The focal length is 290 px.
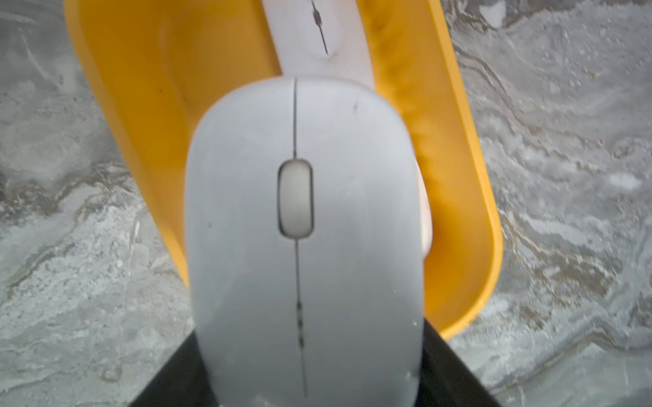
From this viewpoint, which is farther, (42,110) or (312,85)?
(42,110)

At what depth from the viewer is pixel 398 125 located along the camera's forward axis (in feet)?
0.25

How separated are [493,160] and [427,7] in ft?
0.43

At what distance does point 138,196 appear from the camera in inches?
7.54

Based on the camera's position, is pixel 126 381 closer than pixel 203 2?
No

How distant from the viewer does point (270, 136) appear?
0.231ft

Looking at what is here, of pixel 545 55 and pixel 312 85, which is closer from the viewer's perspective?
pixel 312 85

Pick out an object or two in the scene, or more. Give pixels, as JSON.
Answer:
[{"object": "white mouse", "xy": [298, 237]}]

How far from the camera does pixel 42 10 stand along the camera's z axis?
158mm

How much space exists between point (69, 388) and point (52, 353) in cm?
2.7

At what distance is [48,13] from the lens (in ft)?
0.52

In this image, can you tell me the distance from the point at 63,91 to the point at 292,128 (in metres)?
0.19

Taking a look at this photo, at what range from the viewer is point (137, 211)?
19.4 centimetres

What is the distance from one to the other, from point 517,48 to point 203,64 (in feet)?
0.75

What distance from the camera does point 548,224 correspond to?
248 mm

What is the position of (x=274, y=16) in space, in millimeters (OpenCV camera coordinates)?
(-33, -113, 172)

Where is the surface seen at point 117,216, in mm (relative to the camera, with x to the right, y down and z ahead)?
(-141, 8, 192)

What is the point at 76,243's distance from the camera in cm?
19.1
